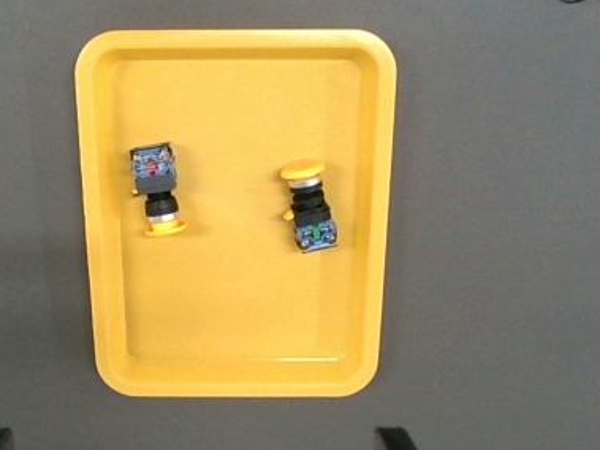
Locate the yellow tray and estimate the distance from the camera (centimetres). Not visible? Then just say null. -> (235, 371), 59.1 centimeters
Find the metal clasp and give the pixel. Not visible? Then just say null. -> null
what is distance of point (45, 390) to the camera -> 59.0 centimeters
